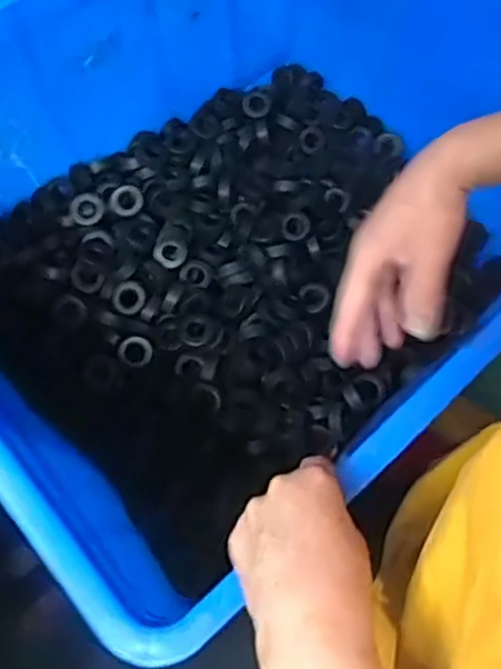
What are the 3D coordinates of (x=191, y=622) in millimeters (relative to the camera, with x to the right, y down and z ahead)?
(-34, 161, 427)

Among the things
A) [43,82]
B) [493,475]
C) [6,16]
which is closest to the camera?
[493,475]

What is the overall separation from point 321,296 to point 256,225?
0.117 meters

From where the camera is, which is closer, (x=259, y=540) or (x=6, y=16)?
(x=259, y=540)

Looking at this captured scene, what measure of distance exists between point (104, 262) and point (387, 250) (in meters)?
0.400

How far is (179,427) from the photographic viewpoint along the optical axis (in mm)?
715

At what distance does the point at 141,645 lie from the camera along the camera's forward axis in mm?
416

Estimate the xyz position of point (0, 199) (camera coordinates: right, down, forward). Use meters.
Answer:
(-0.287, -0.160, 0.769)

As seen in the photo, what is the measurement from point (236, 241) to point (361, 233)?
0.366m

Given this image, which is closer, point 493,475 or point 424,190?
point 493,475

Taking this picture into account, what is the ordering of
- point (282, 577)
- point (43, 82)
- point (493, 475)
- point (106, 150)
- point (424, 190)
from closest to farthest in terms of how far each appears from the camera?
point (493, 475), point (282, 577), point (424, 190), point (43, 82), point (106, 150)

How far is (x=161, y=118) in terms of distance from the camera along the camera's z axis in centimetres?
88.2

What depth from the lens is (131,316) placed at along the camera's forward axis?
29.43 inches

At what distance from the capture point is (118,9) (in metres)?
0.661

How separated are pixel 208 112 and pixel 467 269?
0.380 m

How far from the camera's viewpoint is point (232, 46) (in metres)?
0.852

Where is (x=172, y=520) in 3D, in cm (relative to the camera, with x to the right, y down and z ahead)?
(-7.5, 17.0, 69.1)

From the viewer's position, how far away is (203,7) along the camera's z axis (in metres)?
0.759

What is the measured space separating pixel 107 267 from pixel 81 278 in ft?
0.099

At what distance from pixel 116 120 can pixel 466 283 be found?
1.580ft

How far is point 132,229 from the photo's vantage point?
0.782 metres

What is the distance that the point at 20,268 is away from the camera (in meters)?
0.726

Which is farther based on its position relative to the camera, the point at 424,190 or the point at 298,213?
the point at 298,213
